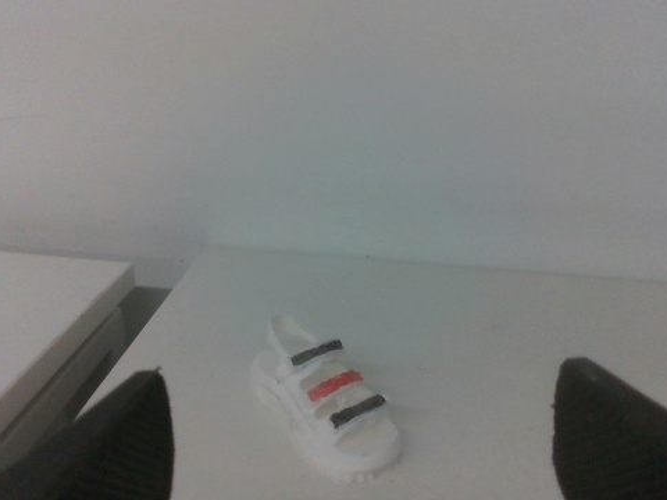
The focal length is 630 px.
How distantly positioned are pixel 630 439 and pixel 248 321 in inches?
17.99

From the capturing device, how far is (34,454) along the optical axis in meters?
0.09

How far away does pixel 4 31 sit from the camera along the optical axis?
594mm

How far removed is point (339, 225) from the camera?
64.7 cm

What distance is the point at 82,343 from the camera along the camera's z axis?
0.54 metres

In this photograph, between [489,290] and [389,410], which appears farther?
[489,290]

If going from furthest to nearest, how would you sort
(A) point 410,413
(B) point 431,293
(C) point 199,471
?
(B) point 431,293 → (A) point 410,413 → (C) point 199,471

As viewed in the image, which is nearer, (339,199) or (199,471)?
(199,471)

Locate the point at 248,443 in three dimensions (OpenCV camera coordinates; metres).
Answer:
(-0.053, 0.121, 0.393)

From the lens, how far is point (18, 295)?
560 millimetres

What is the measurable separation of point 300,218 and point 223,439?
0.30 m

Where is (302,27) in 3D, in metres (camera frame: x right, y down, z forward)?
(-0.028, -0.199, 0.563)

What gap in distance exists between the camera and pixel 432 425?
41.4 centimetres

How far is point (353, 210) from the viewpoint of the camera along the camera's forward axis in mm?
638

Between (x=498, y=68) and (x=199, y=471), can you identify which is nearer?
(x=199, y=471)

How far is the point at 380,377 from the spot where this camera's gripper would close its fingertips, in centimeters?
35.0

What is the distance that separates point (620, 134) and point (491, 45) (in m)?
0.15

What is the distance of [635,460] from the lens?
0.290 feet

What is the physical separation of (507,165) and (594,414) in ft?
1.72

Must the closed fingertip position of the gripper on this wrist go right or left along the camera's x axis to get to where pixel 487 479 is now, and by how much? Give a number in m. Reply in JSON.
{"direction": "right", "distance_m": 0.084}

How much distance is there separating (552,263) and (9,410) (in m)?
0.50

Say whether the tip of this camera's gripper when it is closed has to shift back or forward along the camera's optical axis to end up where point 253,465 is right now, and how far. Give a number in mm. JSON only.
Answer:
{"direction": "forward", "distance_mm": 257}

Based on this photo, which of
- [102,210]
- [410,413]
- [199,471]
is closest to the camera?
[199,471]

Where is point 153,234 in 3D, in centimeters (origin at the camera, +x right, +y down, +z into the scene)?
(-19.2, -1.7, 67.6)

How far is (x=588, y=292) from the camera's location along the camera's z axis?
0.60 metres

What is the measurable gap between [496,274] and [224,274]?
0.891 ft

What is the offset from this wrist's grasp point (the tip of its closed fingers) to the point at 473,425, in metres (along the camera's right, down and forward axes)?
(0.086, 0.088, 0.297)
